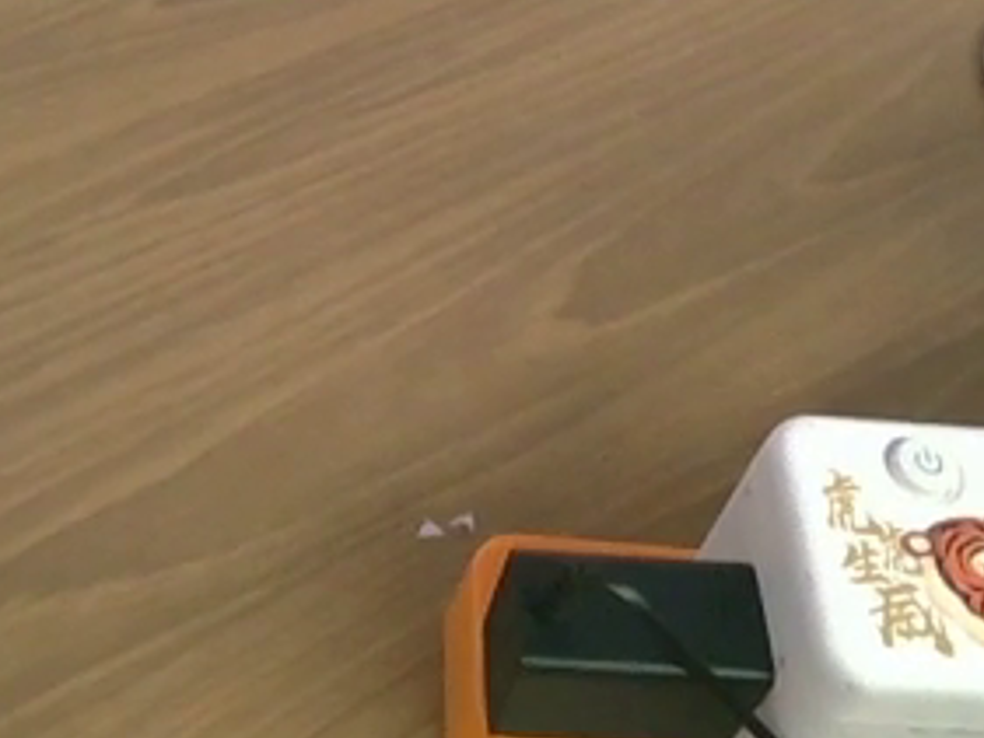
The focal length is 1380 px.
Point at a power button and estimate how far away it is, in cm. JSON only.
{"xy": [922, 470], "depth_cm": 26.0}
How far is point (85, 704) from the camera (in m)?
0.304
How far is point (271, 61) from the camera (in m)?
0.445
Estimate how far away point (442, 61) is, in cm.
45.5
